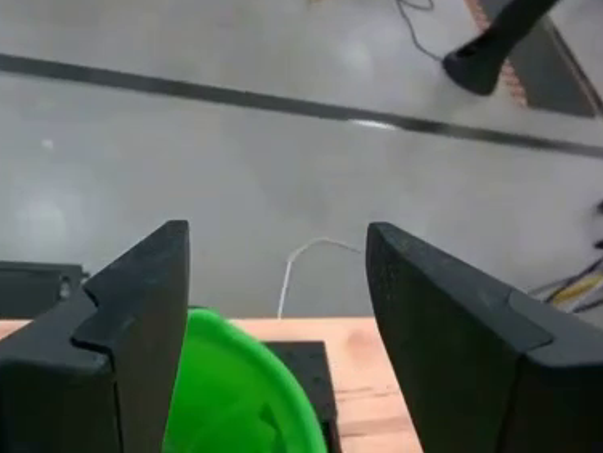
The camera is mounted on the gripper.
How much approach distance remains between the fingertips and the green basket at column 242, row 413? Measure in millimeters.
157 mm

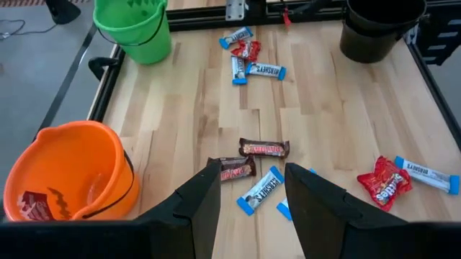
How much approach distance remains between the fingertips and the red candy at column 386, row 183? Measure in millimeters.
238 mm

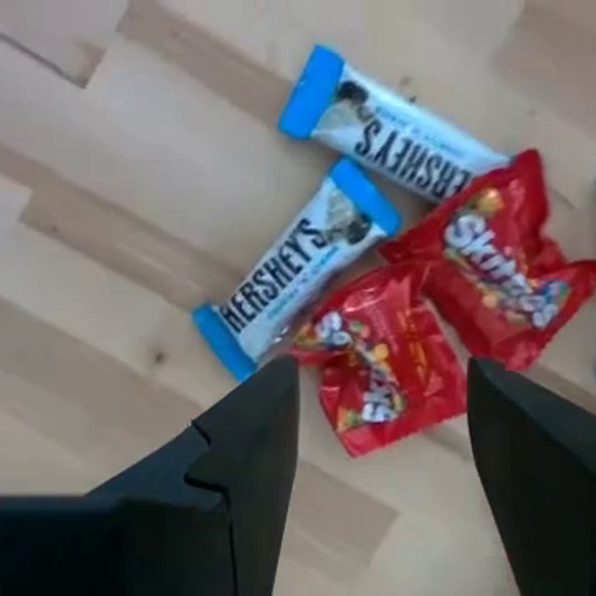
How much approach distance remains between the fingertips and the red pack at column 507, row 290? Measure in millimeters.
99 mm

